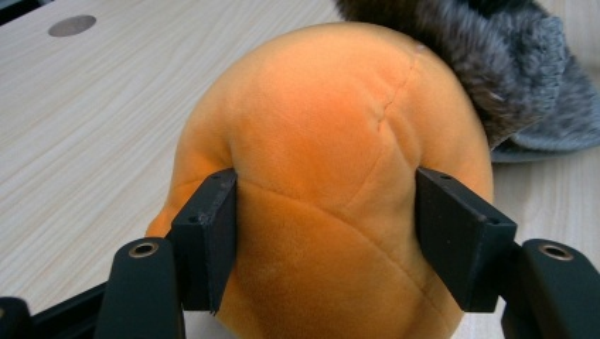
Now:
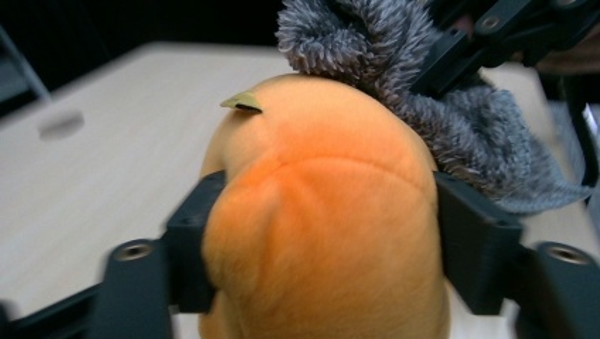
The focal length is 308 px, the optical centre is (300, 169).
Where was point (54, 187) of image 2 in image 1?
[69, 87]
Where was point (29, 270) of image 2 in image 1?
[51, 165]
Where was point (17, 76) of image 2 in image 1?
out of view
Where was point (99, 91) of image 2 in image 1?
out of view
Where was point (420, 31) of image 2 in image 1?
out of view
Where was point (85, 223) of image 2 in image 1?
[104, 125]
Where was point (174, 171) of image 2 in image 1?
[196, 79]
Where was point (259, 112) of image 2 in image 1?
moved
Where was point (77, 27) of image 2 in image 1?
out of view
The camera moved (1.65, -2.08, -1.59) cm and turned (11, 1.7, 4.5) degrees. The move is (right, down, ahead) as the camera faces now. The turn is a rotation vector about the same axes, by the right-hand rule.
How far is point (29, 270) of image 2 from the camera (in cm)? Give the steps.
In image 1: (51, 165)
Lens distortion: small
With the camera's turn undone = (51, 165) rotated by (-11, -1.7, -4.5) degrees = (32, 246)
Disparity in y = 246 − 270 = -24 px
Pixels from centre = 246 − 169 = 77 px
Depth = (focal length × move down − pixels from centre × move ahead) ÷ disparity = (308 × (-2.08) − 77 × (-1.59)) ÷ (-24) = (-640.64 − (-122.43)) ÷ (-24) = -518.21 ÷ (-24) = 21.6 cm
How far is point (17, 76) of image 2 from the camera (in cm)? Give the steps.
In image 1: out of view, so can't triangulate
Depth ≈ 162.1 cm
